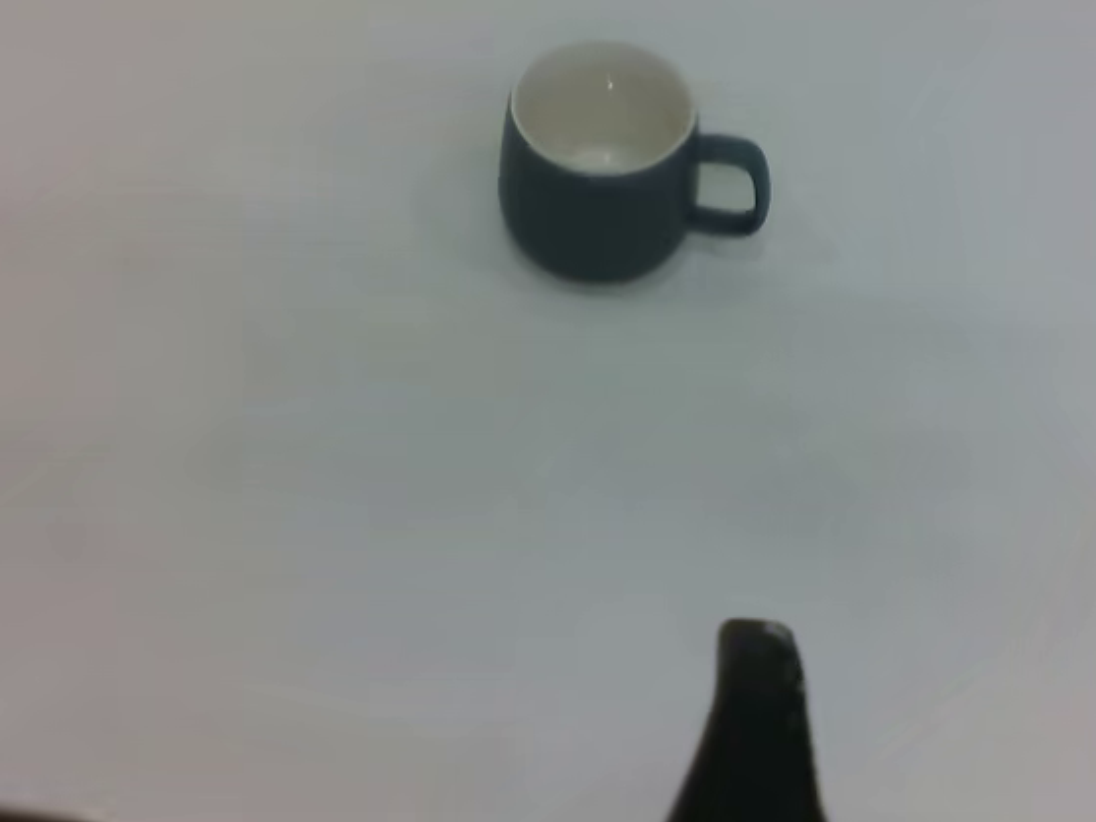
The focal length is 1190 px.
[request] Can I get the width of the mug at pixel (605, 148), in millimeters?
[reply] 124 millimeters.
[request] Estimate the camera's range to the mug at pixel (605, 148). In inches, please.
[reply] 22.8 inches.
